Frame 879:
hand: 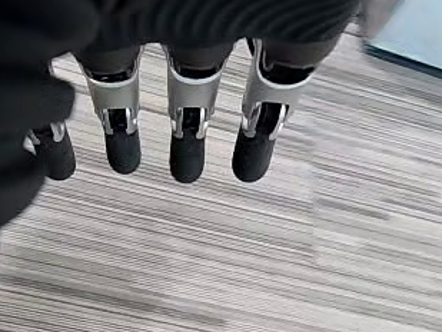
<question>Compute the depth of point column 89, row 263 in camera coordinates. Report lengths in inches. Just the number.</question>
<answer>21.7</answer>
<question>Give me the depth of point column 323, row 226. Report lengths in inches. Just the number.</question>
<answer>27.8</answer>
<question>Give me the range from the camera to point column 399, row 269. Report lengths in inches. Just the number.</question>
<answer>27.9</answer>
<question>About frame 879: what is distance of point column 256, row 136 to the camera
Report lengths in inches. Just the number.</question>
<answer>6.7</answer>
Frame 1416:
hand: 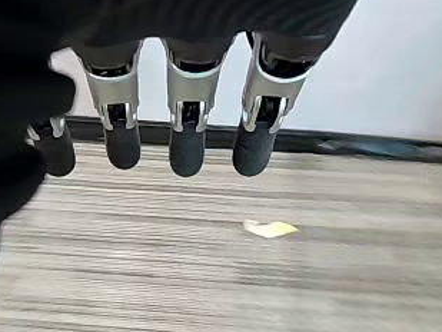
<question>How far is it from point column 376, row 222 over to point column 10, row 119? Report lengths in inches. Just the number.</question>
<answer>23.5</answer>
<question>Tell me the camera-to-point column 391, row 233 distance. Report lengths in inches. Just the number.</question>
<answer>23.5</answer>
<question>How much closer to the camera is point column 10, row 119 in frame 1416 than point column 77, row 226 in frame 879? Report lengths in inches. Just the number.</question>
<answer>20.2</answer>
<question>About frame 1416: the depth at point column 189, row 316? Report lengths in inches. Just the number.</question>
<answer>21.2</answer>
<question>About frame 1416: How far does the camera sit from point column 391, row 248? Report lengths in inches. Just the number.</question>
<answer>23.1</answer>
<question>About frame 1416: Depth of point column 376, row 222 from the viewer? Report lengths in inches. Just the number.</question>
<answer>23.9</answer>
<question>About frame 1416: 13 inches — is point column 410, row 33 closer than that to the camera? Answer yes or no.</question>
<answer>no</answer>
